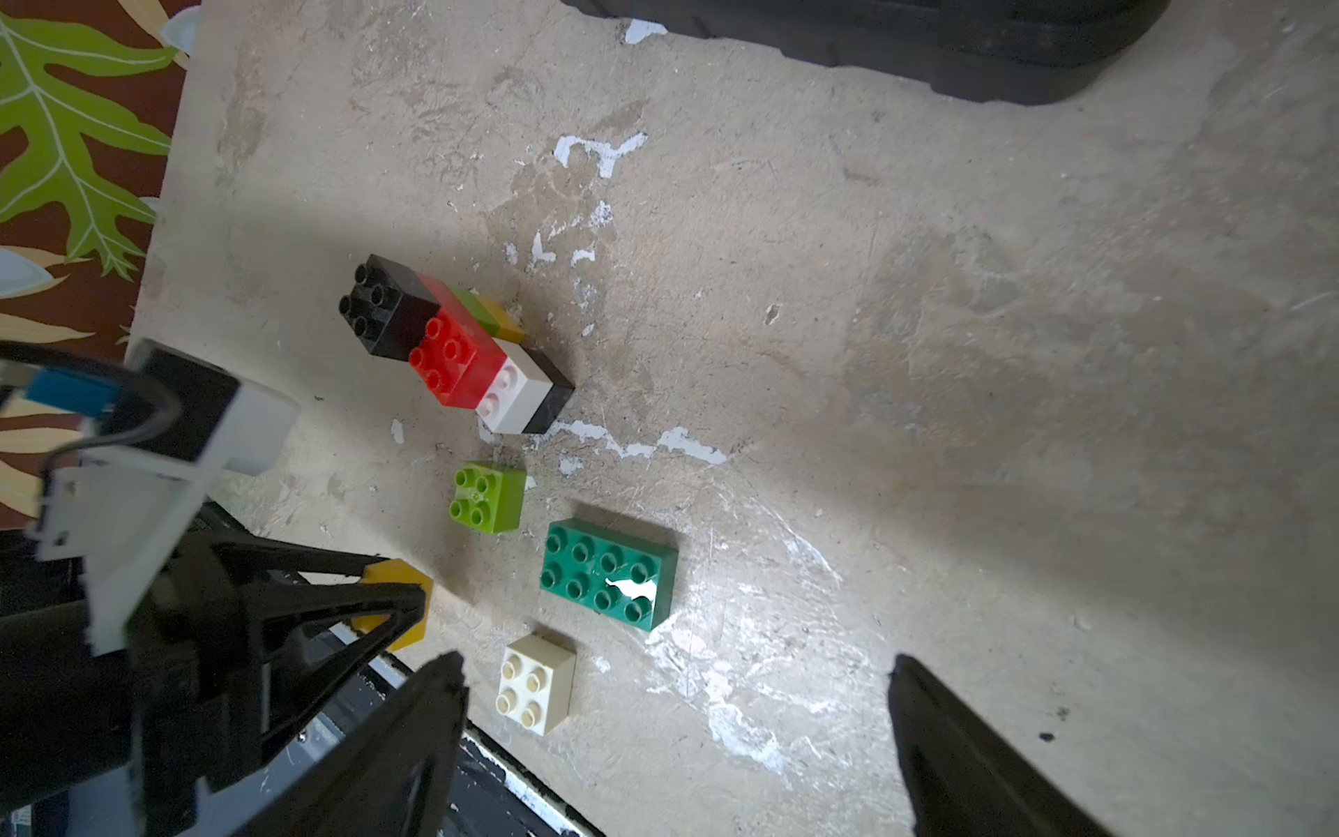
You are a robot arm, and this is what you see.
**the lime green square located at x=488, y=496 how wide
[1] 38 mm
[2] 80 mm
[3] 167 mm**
[1] 38 mm

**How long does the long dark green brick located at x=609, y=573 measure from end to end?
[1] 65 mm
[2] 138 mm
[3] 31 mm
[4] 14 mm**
[1] 65 mm

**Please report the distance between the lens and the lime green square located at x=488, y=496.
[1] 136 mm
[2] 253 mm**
[2] 253 mm

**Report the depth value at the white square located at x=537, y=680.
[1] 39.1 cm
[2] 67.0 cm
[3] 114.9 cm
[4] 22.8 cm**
[4] 22.8 cm

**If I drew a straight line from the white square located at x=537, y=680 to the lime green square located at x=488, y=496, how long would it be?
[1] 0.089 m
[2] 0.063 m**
[1] 0.089 m

